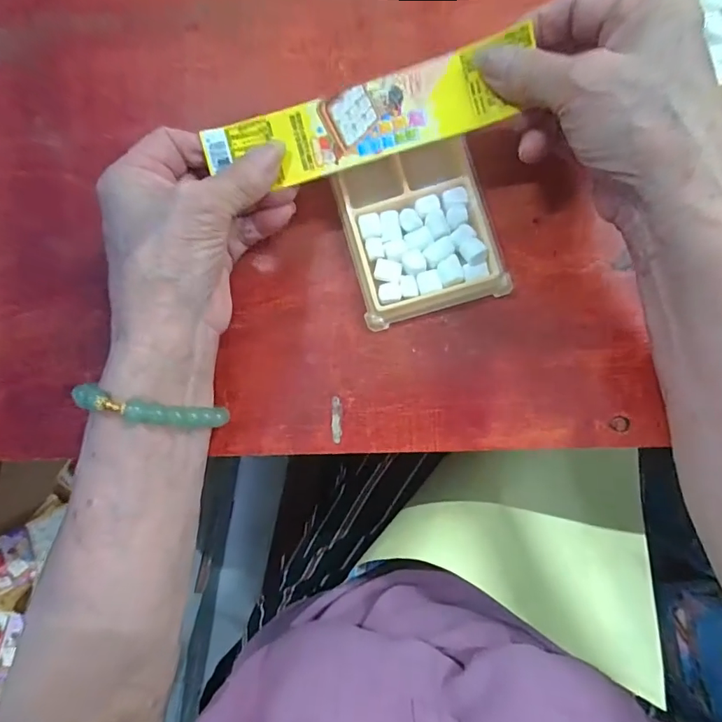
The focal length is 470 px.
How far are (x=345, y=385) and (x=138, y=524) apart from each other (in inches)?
4.80

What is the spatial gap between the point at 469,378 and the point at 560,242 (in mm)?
90

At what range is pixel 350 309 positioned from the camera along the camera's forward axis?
10.52 inches

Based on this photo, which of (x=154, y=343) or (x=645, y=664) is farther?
(x=645, y=664)

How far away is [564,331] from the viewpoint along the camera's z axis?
25.5cm

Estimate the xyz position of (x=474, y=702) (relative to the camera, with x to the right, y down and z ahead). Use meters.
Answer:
(0.061, 0.184, 0.252)

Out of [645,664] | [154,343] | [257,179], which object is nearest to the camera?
[154,343]

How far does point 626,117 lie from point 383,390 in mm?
163

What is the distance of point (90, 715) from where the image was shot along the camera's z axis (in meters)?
0.216

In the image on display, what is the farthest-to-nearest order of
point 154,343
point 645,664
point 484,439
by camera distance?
point 645,664 → point 484,439 → point 154,343

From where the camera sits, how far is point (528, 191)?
260 mm

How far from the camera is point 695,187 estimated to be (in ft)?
0.563

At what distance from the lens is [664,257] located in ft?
0.630

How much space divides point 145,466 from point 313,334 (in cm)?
10.9

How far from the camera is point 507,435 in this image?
0.821ft

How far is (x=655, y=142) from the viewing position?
173 mm

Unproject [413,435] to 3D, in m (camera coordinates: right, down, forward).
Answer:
(0.029, 0.041, 0.258)

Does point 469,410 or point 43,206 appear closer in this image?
point 469,410

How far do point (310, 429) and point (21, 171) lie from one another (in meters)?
0.237

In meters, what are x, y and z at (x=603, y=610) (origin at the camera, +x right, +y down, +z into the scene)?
(0.181, 0.186, 0.350)

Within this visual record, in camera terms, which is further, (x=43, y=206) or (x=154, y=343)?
(x=43, y=206)

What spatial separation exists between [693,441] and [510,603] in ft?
0.547

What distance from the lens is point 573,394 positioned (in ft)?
0.824
